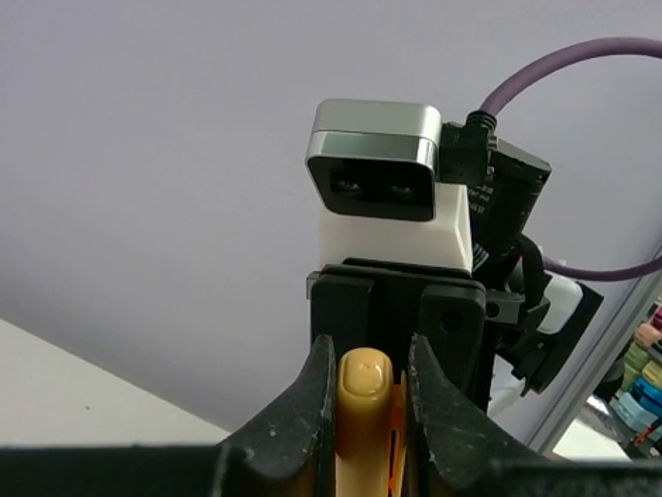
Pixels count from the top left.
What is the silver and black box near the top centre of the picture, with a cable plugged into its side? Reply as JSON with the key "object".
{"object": "camera"}

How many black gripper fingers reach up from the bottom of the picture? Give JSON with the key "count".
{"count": 2}

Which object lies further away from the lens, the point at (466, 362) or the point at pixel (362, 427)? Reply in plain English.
Looks like the point at (466, 362).

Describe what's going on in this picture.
A black gripper is holding a shiny orange-yellow object with a rounded end. Just beyond it is a piece of black and white robotic equipment with a camera on top and a purple cable, against a plain pale background. Some colourful items are partly visible at the right edge.

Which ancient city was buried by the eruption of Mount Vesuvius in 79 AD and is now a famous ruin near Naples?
It was Pompeii.

